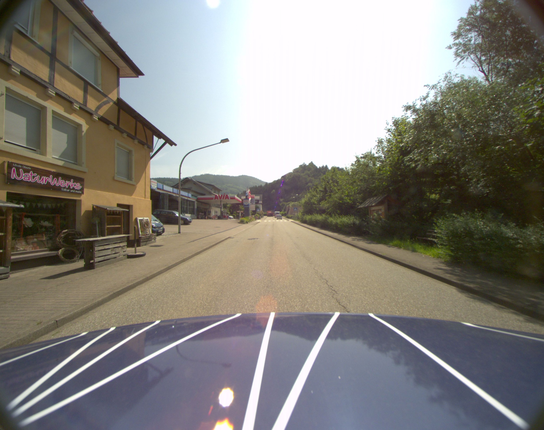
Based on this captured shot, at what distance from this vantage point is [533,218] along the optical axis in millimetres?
7212

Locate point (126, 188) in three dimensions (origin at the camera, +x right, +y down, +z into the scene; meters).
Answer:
(-6.94, -1.36, 9.07)

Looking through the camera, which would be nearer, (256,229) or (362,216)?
(362,216)

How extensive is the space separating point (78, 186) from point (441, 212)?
15.2 metres

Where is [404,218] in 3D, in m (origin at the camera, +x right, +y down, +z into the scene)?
(8.50, 0.11, 12.32)

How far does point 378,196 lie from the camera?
12.3 metres

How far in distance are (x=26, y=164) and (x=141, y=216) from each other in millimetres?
4900

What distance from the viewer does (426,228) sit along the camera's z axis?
9870 mm

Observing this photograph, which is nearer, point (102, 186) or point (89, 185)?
point (89, 185)

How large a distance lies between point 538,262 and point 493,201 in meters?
6.42

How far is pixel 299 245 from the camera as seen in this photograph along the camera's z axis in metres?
10.3

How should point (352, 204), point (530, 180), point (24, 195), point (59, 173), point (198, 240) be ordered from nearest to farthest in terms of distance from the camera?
point (24, 195)
point (59, 173)
point (530, 180)
point (198, 240)
point (352, 204)

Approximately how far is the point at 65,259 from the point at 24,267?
1.01m

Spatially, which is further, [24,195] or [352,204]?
[352,204]

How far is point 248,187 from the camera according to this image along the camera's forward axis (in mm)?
40348

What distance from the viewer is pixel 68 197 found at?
6.41 metres

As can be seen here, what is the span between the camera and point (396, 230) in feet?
34.0

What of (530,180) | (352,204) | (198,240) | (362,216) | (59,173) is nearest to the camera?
(59,173)

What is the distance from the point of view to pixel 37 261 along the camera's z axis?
550 cm

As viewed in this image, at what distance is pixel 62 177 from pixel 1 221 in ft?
7.16

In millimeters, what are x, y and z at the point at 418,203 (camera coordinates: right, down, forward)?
(8327, -789, 10944)

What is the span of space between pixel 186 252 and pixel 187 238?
4.67 m

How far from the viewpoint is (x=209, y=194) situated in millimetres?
47303
